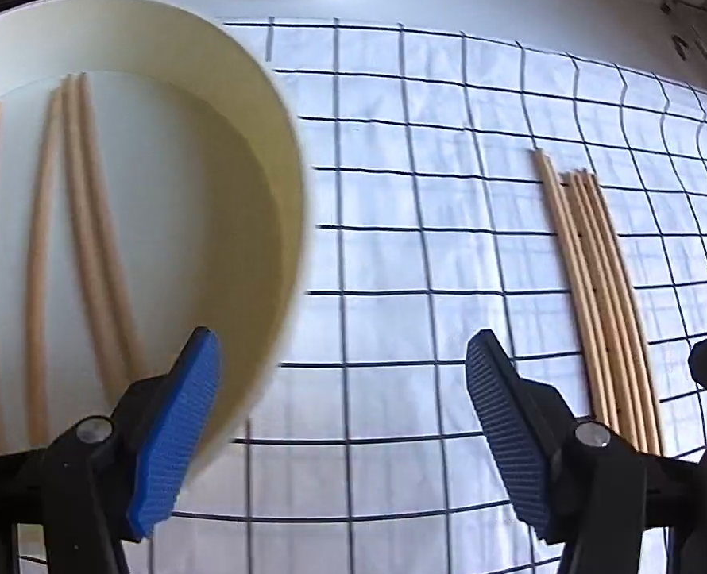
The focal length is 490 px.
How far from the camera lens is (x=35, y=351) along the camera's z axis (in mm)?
197

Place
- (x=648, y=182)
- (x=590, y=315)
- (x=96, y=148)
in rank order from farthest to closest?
(x=648, y=182), (x=590, y=315), (x=96, y=148)

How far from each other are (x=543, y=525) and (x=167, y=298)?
195 mm

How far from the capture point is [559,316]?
27.3cm

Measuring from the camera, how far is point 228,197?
0.803ft

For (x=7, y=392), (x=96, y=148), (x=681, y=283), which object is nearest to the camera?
(x=7, y=392)

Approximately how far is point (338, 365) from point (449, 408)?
62 millimetres

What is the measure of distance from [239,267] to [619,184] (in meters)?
0.28

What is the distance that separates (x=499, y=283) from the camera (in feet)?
0.90

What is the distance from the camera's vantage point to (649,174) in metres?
0.33

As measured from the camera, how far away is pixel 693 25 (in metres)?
0.41

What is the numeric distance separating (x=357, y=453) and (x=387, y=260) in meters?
0.11

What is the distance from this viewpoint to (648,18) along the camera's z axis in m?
0.43

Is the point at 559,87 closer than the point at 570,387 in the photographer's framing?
No

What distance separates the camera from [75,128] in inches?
9.54

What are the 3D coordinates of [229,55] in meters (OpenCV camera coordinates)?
(-0.064, -0.117, 0.223)

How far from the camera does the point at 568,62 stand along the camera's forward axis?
0.33m

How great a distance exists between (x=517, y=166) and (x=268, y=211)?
0.570 ft

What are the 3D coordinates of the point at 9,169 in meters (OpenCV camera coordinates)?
(-0.203, -0.062, 0.229)

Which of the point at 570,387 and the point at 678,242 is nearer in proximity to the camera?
the point at 570,387

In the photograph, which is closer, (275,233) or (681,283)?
(275,233)

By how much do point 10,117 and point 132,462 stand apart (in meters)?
0.28

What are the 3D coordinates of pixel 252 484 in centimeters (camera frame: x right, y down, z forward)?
(-4.7, 9.6, 21.7)
